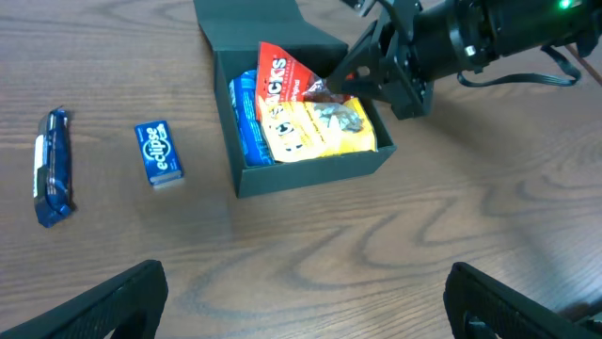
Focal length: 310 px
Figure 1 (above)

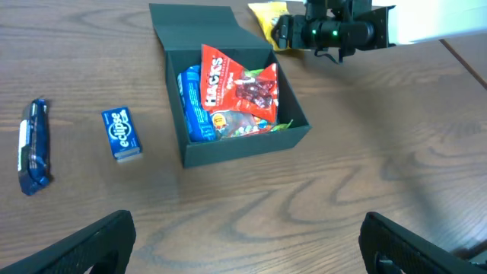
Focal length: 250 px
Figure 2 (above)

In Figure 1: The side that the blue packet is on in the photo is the left.
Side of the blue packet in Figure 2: left.
